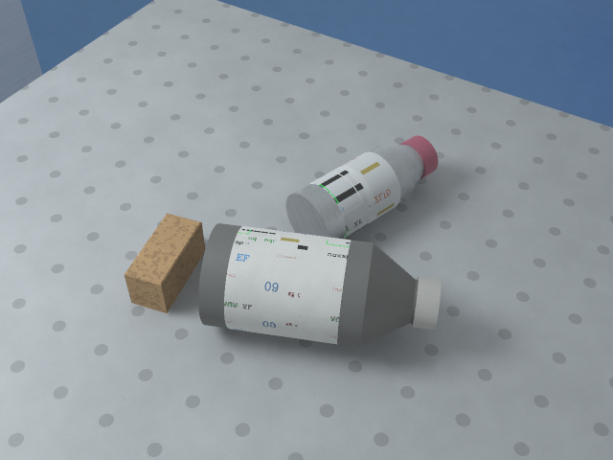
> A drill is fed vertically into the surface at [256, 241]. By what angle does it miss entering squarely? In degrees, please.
7 degrees
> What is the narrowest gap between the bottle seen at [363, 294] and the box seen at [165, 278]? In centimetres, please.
2.1 cm
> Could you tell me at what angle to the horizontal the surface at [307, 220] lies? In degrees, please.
90 degrees
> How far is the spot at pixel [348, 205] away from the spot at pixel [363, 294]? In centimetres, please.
9.1 cm
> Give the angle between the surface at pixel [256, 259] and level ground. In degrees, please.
17 degrees
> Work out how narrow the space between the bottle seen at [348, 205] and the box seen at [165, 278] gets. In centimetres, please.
5.9 cm
